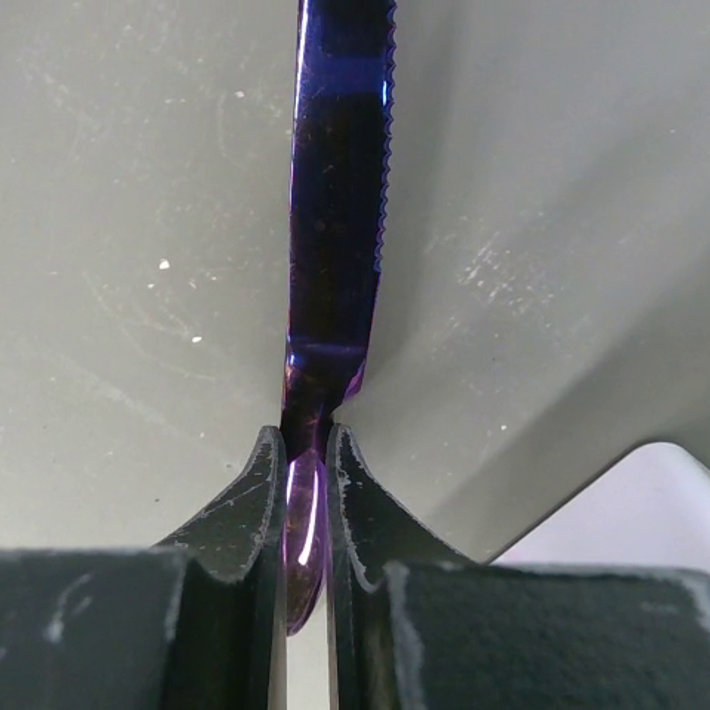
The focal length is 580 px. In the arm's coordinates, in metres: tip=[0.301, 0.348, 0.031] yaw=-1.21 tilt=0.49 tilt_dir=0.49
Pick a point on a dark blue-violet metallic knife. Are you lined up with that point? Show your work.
Dark blue-violet metallic knife: pixel (345, 36)
Spot straight below the gripper: (316, 413)
Error right in the image ≈ 0.006 m
Error up in the image ≈ 0.090 m
Image right, in the arm's axes = (cos(yaw), sin(yaw)) = (cos(-1.21), sin(-1.21)) = (0.353, -0.936)
Image up, in the arm's axes = (-sin(yaw), cos(yaw)) = (0.936, 0.353)
Move = error right · image right + error up · image up = 0.006 · (0.353, -0.936) + 0.090 · (0.936, 0.353) = (0.086, 0.026) m
New position = tip + move = (0.301, 0.348) + (0.086, 0.026) = (0.387, 0.374) m
Length of the move = √(0.086² + 0.026²) = 0.090 m
Lined up (within 0.02 m)? 0.090 ≥ 0.02, so no
